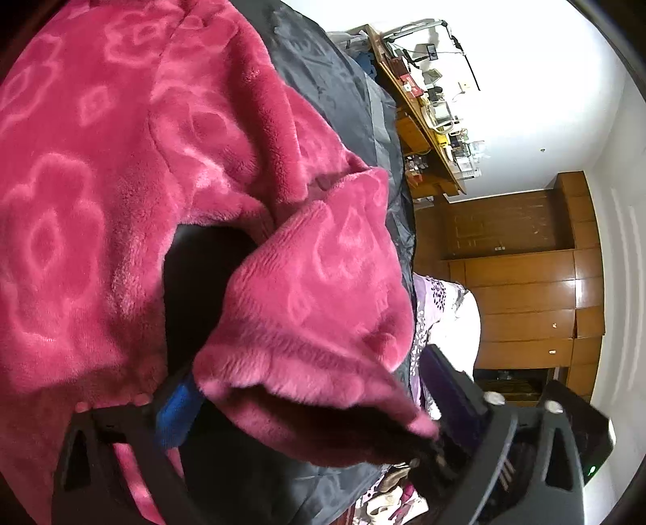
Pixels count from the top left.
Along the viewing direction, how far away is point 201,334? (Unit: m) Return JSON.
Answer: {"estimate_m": 0.113}
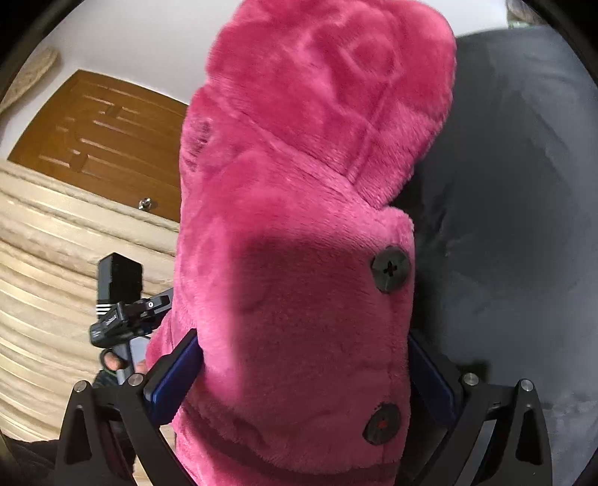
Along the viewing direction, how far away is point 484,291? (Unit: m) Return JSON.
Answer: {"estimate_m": 0.102}
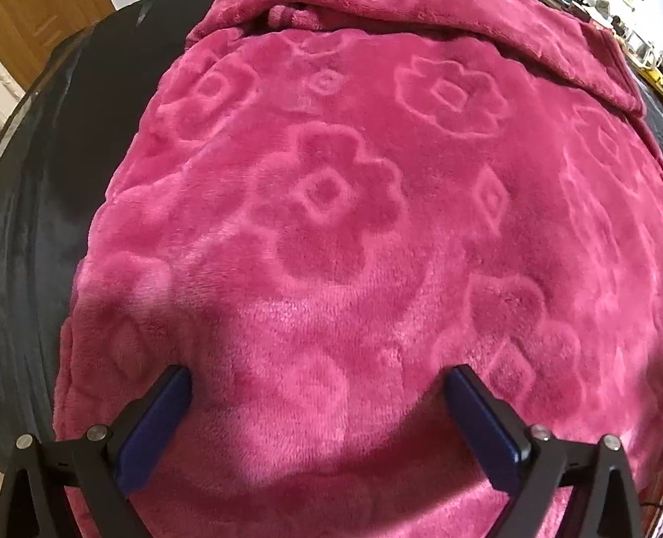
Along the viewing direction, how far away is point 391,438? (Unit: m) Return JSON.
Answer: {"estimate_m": 0.104}
